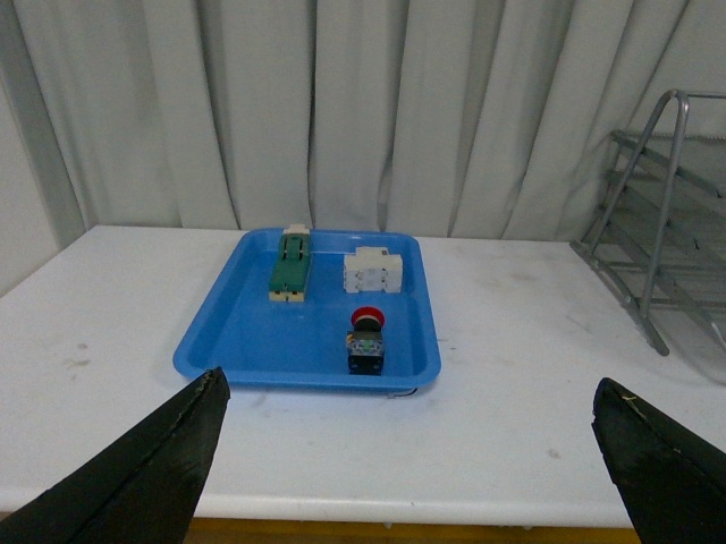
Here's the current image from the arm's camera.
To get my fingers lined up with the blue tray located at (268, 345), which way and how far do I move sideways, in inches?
4.5 to the left
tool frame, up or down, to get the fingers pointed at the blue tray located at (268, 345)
down
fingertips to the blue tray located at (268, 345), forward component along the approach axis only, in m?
0.325
